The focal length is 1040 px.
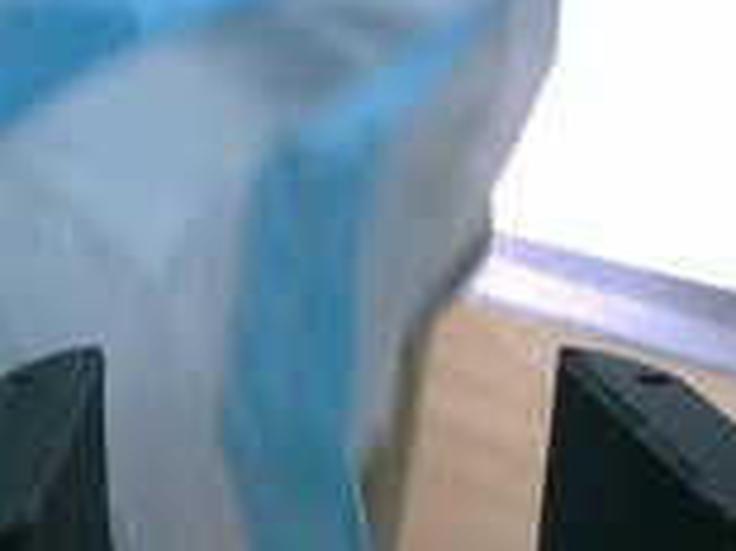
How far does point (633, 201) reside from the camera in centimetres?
193.9

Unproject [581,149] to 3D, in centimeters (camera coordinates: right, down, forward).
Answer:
(37.8, -22.3, 195.7)

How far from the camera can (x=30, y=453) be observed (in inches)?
2.98

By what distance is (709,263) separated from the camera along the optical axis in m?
1.911

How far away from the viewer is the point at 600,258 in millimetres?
2006

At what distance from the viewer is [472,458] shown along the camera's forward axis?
0.493 metres

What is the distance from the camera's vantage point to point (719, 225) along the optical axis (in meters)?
1.878

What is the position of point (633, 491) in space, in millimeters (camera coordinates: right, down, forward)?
(22, 18, 89)

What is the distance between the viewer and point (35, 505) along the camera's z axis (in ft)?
0.224

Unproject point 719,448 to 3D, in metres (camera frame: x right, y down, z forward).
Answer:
(0.028, 0.014, 0.086)

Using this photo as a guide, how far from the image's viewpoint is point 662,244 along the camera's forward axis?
1941 millimetres

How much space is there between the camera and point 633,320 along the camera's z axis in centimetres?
195.2
